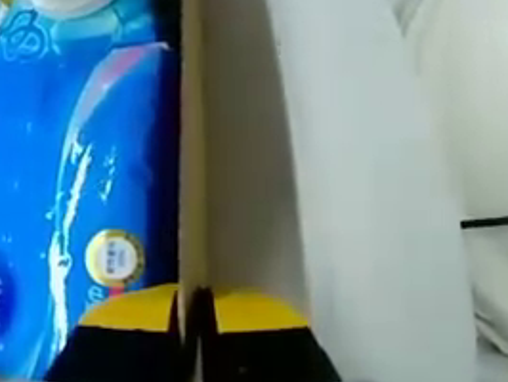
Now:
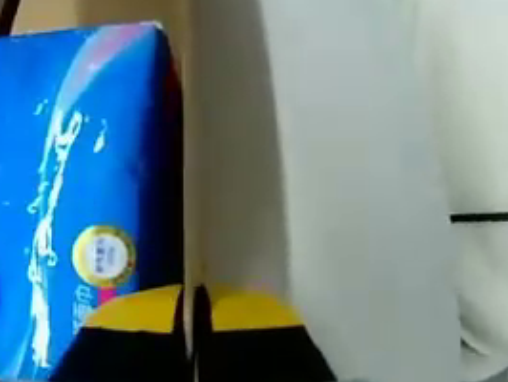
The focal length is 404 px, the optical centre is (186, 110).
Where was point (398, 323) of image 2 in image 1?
[414, 326]
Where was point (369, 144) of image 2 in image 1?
[379, 150]
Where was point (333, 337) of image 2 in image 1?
[347, 338]
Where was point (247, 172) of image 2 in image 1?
[259, 183]
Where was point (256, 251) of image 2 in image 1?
[270, 258]
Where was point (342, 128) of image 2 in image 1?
[352, 136]
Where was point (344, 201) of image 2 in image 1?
[356, 207]
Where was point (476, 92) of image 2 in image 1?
[485, 93]
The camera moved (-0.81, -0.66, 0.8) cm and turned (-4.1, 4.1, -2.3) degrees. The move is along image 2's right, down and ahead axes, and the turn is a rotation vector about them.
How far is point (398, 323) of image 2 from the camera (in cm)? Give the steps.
In image 1: (414, 326)
Lens distortion: too large to triangulate
Depth by eye ~ 14.4 cm
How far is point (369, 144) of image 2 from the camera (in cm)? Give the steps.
In image 1: (379, 150)
Lens distortion: too large to triangulate
Depth by eye ~ 18.3 cm
